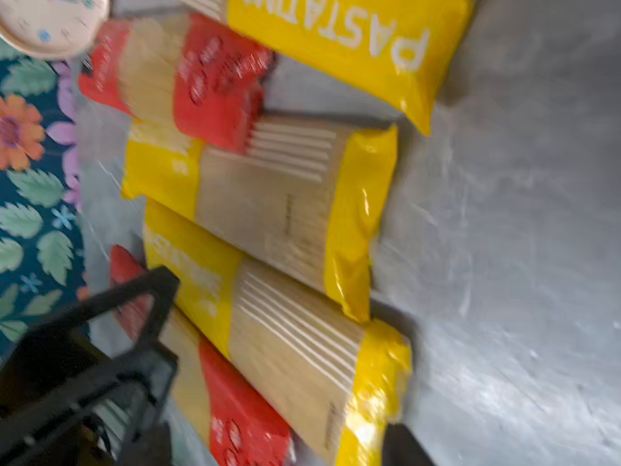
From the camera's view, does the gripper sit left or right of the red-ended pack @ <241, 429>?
right
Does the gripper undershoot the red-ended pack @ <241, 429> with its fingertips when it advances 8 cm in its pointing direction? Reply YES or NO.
YES
